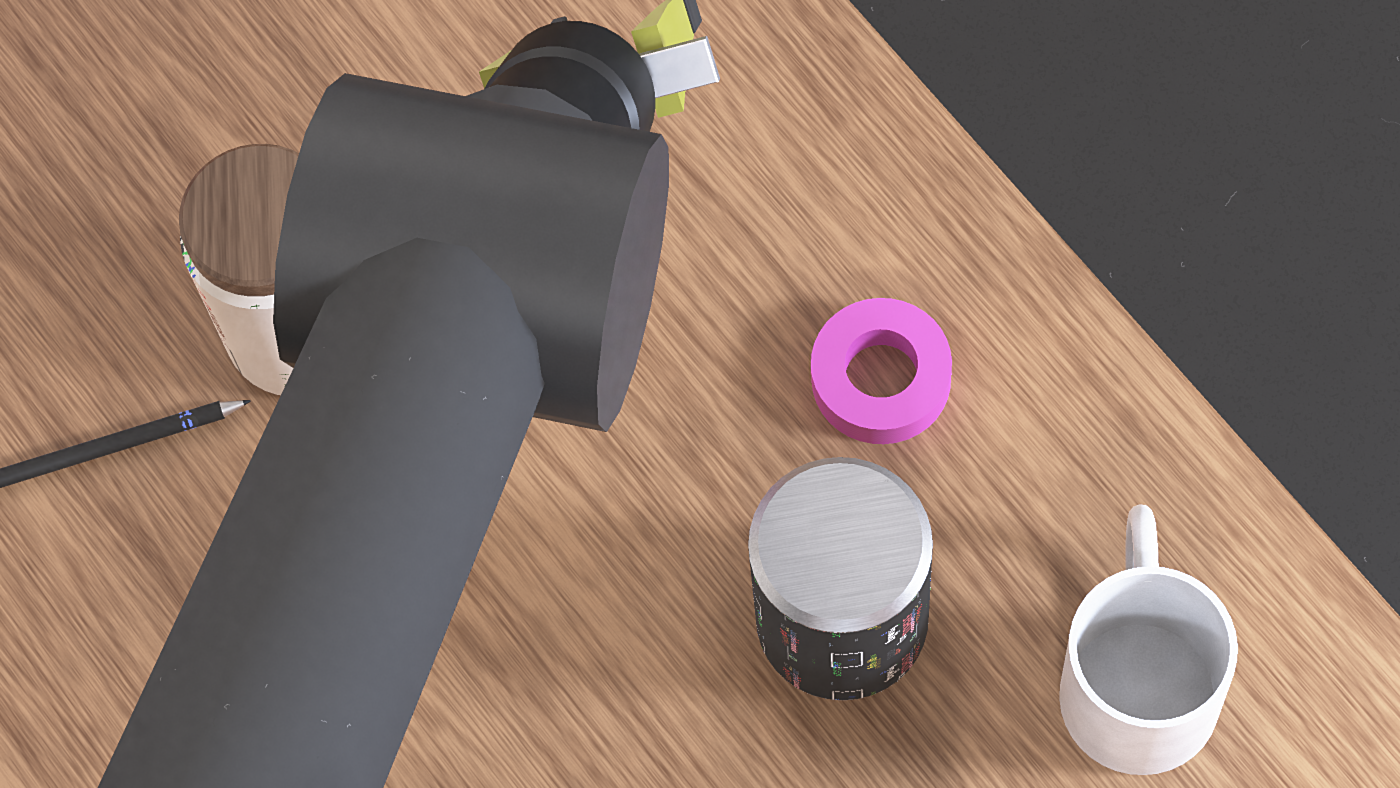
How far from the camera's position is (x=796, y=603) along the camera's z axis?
1.40 m

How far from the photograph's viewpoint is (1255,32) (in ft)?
7.82

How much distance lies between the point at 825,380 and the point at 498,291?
0.43 meters

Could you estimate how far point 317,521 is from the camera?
1042 millimetres

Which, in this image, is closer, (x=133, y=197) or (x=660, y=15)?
(x=660, y=15)

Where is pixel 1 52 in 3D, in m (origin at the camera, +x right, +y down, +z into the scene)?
(-0.323, -0.158, 1.621)

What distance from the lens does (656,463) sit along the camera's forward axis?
1.54 metres

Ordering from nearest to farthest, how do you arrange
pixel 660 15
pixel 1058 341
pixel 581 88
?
1. pixel 581 88
2. pixel 660 15
3. pixel 1058 341

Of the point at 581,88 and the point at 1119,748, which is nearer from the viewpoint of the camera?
the point at 581,88

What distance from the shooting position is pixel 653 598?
1.51 meters

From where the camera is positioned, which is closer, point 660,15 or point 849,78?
point 660,15

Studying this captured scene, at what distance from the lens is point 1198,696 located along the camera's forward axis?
4.870 feet

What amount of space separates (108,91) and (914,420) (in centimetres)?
40.6

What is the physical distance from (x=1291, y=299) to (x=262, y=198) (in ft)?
3.41

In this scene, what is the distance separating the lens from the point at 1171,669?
148.9cm

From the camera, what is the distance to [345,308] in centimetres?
110.6

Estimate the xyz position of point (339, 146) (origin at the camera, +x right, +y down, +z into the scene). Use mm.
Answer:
(-116, -80, 1127)

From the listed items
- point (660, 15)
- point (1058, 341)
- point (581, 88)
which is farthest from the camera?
point (1058, 341)

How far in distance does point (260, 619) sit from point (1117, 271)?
1.38 metres

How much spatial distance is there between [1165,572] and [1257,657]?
0.09 meters

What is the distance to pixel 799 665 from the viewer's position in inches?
57.35

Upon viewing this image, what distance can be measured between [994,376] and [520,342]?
0.47 m

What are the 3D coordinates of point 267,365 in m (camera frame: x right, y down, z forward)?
(-0.187, -0.012, 1.514)
